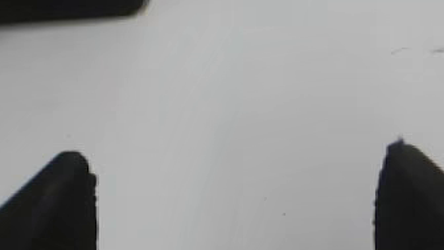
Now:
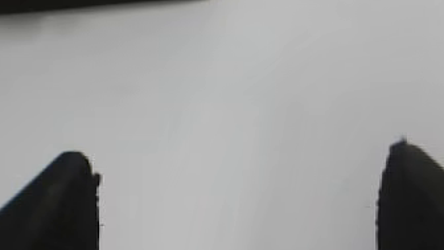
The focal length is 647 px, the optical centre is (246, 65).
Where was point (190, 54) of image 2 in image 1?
[115, 70]
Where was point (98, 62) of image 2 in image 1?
[20, 78]
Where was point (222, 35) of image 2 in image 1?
[147, 51]
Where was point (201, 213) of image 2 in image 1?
[123, 225]
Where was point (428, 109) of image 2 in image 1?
[344, 120]
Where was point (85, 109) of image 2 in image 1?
[5, 124]
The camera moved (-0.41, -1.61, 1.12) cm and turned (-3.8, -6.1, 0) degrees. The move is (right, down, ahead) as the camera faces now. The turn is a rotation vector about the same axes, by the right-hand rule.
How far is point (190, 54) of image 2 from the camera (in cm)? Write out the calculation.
Match in image 1: (115, 70)
Lens distortion: small
Without the rotation = (115, 70) rotated by (3.8, 6.1, 0) degrees = (185, 27)
Parallax in y = 27 − 54 = -27 px
Pixels from centre = 27 − 65 = -38 px
Depth = (focal length × move down − pixels from centre × move ahead) ÷ parallax = (647 × (-1.61) − (-38) × 1.12) ÷ (-27) = (-1041.67 − (-42.56)) ÷ (-27) = -999.11 ÷ (-27) = 37.0 cm
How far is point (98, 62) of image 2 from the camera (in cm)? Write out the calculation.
Match in image 1: (20, 78)
Lens distortion: small
Without the rotation = (20, 78) rotated by (3.8, 6.1, 0) degrees = (95, 35)
Parallax in y = 35 − 62 = -27 px
Pixels from centre = 35 − 65 = -30 px
Depth = (focal length × move down − pixels from centre × move ahead) ÷ parallax = (647 × (-1.61) − (-30) × 1.12) ÷ (-27) = (-1041.67 − (-33.6)) ÷ (-27) = -1008.07 ÷ (-27) = 37.3 cm
